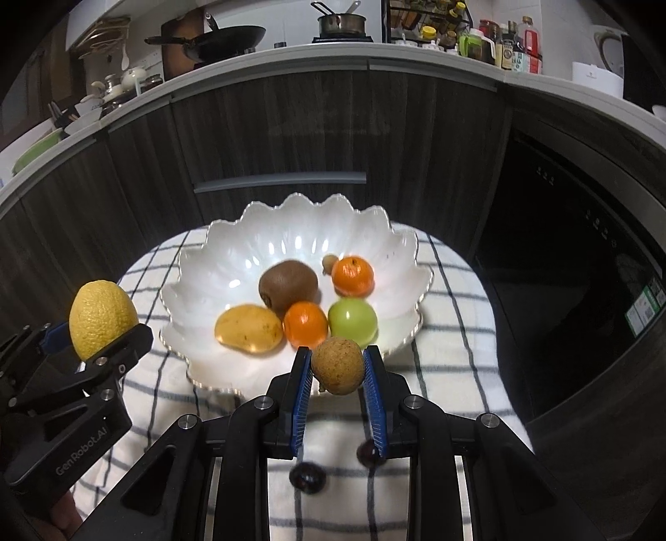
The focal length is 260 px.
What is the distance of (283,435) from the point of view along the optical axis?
64mm

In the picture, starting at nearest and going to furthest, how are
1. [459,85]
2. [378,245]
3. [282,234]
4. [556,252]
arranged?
1. [378,245]
2. [282,234]
3. [556,252]
4. [459,85]

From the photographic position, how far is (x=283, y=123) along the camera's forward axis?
0.598 meters

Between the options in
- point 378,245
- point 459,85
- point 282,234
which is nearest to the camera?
point 378,245

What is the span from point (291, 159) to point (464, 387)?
712mm

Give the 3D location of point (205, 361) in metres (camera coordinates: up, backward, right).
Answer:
(-0.072, -0.216, -0.126)

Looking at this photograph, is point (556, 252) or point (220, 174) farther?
point (220, 174)

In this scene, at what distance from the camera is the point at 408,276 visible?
0.871ft

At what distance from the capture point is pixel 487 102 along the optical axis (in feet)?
1.565

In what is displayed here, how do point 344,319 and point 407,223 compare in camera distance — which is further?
point 407,223

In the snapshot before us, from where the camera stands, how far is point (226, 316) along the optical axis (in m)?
0.248

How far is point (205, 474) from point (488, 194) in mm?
886

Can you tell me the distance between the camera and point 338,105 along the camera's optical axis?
555mm

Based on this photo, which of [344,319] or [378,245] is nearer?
[344,319]

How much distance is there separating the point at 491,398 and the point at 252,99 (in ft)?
2.657

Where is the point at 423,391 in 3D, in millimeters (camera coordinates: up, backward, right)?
(-101, -224, 83)

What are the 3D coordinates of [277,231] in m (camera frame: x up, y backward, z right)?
(0.078, -0.354, -0.085)

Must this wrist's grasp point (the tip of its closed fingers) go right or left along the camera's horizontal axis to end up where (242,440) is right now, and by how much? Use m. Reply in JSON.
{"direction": "left", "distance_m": 0.026}

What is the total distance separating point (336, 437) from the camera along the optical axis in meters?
0.199

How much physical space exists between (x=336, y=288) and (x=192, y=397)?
20.3 centimetres

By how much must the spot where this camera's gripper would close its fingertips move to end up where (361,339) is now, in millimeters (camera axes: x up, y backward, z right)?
(-12, -102, 21)

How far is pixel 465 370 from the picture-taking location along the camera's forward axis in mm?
234

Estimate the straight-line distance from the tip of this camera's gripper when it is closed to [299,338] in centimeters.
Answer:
10.9

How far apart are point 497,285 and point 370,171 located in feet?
1.683

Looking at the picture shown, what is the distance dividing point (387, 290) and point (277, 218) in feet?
0.612

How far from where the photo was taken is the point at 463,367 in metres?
0.237

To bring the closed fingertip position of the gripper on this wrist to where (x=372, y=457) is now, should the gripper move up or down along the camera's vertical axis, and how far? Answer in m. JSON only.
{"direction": "down", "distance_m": 0.097}
